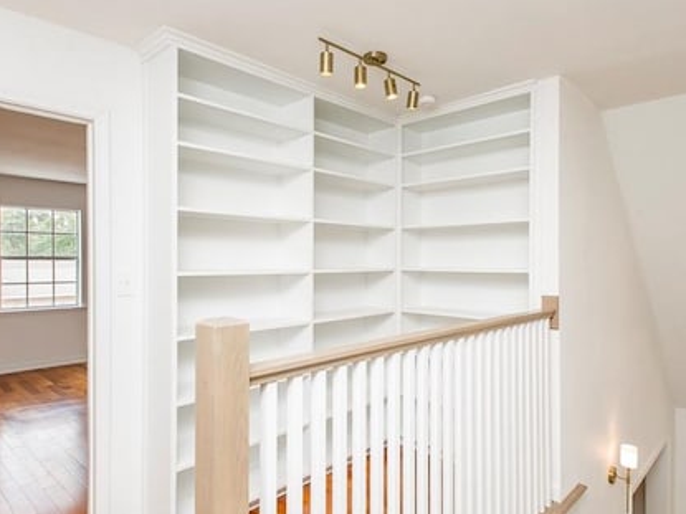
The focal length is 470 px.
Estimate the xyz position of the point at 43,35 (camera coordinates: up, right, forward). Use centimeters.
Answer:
(99, -134, 215)

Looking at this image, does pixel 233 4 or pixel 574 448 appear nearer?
pixel 233 4

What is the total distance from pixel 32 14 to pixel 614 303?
3.82 meters

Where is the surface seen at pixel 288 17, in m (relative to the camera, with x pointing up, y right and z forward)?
(1.06, -0.24, 2.13)

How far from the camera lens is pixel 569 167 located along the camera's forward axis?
111 inches

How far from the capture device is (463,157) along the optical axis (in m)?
3.64

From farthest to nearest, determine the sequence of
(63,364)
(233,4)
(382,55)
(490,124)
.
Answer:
(63,364) → (490,124) → (382,55) → (233,4)

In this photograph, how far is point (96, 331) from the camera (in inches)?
90.1

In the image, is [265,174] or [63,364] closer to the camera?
[265,174]

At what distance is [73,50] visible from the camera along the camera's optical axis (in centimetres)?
223

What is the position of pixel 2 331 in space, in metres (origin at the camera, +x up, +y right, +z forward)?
(-0.92, -4.18, 5.76)

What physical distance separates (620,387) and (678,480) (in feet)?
8.18

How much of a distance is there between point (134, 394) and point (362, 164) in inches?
89.9

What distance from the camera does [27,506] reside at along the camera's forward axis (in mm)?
2615

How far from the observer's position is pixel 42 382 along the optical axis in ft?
17.5

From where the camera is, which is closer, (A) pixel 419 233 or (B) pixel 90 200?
(B) pixel 90 200

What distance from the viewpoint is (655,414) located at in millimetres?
4359

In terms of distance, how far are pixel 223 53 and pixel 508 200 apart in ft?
6.99

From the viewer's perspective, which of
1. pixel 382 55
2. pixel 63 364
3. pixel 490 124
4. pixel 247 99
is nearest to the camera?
pixel 382 55

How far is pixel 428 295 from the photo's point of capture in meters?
3.79

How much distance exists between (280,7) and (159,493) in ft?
7.65

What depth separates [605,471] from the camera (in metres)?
3.27

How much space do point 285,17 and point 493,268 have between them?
209 centimetres
